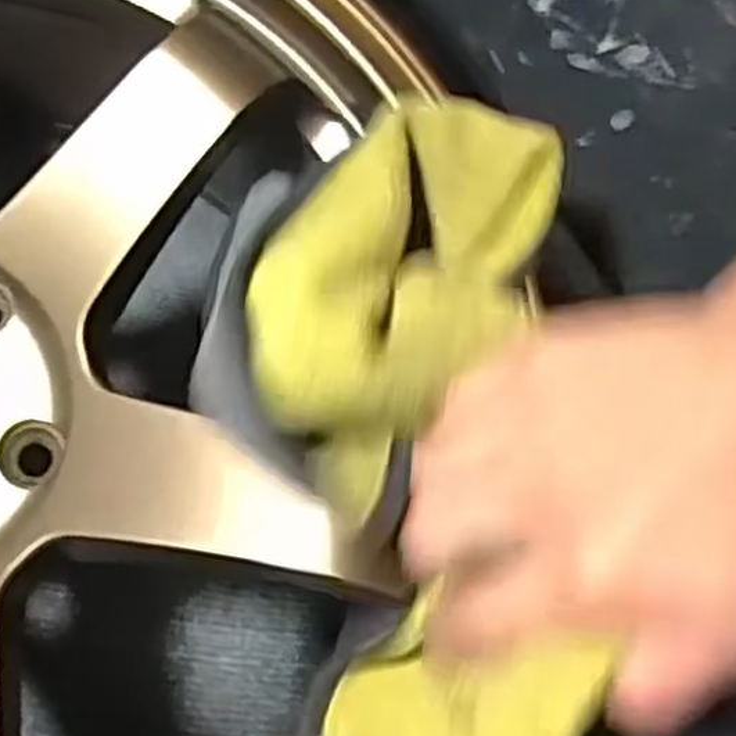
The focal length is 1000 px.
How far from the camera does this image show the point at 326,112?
1.360ft

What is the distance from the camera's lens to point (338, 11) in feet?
1.30

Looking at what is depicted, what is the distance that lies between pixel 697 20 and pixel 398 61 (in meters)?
0.12

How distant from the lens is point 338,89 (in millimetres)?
412

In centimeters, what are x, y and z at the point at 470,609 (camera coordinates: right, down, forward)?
(2.9, 7.1, 31.8)

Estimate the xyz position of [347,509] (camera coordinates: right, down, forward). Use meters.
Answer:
(-0.007, 0.041, 0.308)

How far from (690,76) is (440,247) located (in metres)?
0.14

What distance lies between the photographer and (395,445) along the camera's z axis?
0.31 meters

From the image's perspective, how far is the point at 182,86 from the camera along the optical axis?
0.39 meters

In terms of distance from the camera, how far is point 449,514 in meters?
0.32

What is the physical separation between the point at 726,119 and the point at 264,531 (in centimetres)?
25.2

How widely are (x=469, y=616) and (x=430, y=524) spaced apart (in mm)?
29

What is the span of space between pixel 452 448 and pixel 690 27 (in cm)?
21.0

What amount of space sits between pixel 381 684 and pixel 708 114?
0.850 feet

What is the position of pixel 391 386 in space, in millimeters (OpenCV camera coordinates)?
(6, 5, 306)

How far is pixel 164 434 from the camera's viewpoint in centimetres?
36.4

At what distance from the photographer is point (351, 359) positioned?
0.986ft

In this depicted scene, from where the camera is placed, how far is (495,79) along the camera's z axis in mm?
453

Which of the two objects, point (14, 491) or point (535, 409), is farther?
point (14, 491)
